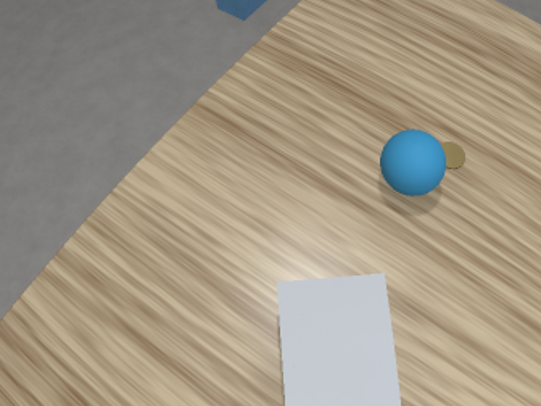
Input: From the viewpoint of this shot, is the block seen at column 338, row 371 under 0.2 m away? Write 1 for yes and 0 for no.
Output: 0
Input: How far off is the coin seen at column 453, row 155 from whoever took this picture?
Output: I'd say 0.373 m.
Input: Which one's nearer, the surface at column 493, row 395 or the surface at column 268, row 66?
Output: The nearer one is the surface at column 493, row 395.
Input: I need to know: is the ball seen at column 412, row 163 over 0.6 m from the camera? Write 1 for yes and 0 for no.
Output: 0
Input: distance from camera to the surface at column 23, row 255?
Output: That's 1.298 m.
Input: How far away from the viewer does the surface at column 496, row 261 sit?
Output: That's 0.337 m.
